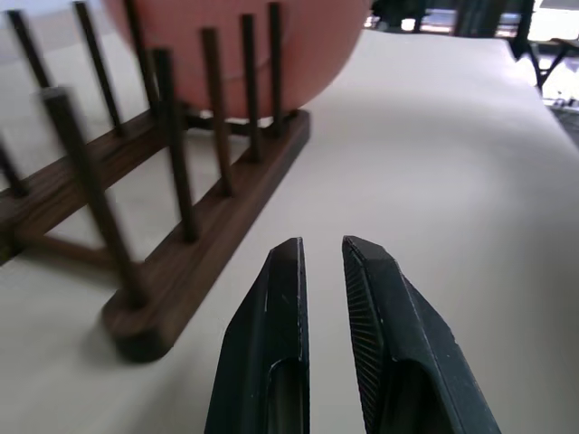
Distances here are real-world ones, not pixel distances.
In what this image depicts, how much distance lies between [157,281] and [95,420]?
54 millimetres

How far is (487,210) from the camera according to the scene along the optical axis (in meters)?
0.217

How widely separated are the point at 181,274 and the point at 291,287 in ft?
0.319

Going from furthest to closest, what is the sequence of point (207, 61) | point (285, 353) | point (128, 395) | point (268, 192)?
point (268, 192) > point (207, 61) > point (128, 395) > point (285, 353)

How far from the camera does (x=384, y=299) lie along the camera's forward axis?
0.068 metres

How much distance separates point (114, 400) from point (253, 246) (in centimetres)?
9.4

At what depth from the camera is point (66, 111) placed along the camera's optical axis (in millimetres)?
102

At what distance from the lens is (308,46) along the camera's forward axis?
0.743 feet

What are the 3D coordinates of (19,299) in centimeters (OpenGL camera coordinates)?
(-12.2, -3.7, -15.9)

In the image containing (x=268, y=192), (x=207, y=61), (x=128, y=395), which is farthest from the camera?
(x=268, y=192)

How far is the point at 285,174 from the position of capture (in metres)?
0.249

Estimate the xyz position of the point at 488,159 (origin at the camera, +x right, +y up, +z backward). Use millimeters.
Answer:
(150, 44, -267)

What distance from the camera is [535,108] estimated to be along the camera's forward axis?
0.351 meters

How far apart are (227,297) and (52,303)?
7.8cm

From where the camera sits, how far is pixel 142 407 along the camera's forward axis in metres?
0.123

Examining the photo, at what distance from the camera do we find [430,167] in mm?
256

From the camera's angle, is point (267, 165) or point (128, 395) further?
point (267, 165)

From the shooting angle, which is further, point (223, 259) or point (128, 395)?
point (223, 259)

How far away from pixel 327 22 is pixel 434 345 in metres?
0.210

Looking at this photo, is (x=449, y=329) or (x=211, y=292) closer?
(x=449, y=329)

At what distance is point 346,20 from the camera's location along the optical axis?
0.218 meters

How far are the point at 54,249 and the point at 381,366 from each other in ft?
0.592

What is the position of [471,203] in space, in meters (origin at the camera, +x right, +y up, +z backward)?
(0.114, 0.009, -0.221)
